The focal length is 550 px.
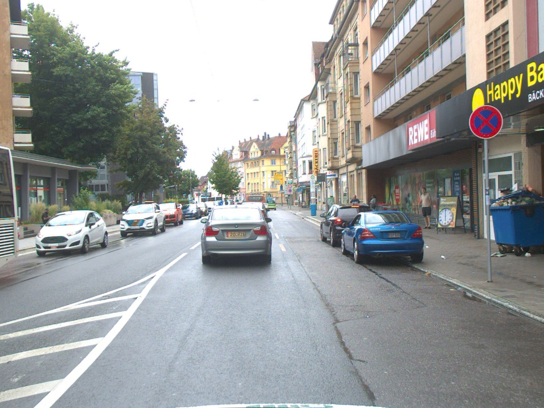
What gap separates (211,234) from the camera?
12659mm

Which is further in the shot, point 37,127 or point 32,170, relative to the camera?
point 37,127

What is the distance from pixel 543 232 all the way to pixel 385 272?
4.45 metres

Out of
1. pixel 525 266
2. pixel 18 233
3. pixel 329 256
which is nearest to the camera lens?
pixel 525 266

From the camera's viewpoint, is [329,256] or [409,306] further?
[329,256]

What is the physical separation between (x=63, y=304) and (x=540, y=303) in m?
7.33

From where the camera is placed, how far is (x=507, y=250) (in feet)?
47.3

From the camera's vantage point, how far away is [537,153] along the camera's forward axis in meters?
14.3

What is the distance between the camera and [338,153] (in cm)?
5017

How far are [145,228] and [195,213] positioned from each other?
2539 centimetres

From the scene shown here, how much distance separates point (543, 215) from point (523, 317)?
692 centimetres

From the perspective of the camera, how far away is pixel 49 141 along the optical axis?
54.5 metres

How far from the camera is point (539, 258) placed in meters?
12.7

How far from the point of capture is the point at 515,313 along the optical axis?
797 centimetres

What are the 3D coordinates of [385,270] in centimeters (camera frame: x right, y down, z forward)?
(267, 151, 1306)

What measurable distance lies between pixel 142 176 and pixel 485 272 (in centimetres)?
4798

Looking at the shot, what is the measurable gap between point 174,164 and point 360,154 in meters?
26.4

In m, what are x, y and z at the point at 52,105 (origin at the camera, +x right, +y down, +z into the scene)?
(-20.78, -8.87, 51.55)

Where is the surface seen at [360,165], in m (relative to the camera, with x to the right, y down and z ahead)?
(6.34, -2.66, 39.61)

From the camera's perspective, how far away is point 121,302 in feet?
28.1

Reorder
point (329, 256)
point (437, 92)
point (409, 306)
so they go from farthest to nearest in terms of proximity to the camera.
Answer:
point (437, 92) > point (329, 256) > point (409, 306)

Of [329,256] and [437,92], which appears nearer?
[329,256]

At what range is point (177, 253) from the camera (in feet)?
54.2
